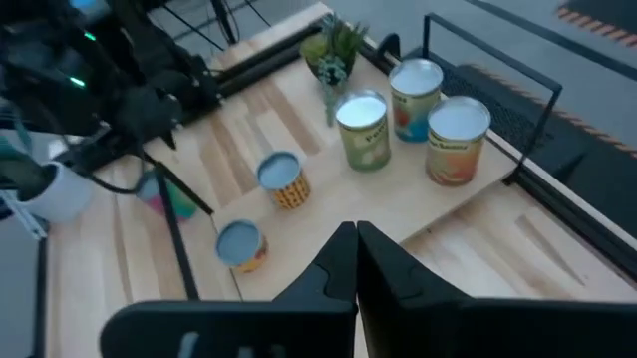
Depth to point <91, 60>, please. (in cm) 35.4
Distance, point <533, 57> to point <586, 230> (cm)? 176.0
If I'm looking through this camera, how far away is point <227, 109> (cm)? 70.9
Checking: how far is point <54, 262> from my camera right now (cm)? 57.8
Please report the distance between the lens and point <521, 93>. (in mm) 1624
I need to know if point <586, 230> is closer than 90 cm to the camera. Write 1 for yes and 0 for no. 1
